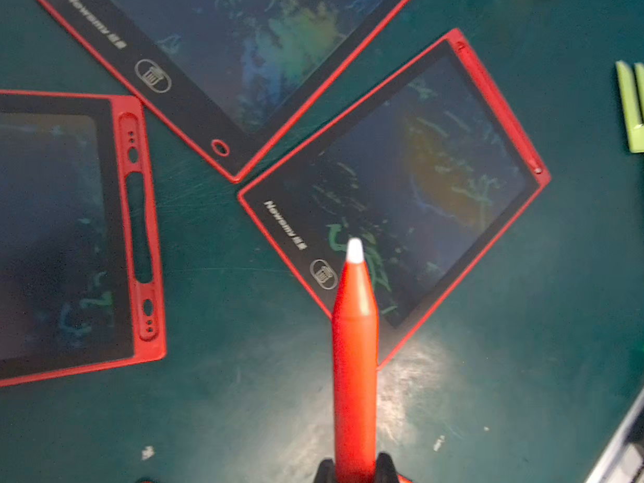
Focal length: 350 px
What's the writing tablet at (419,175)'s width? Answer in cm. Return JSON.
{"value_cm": 14.2}
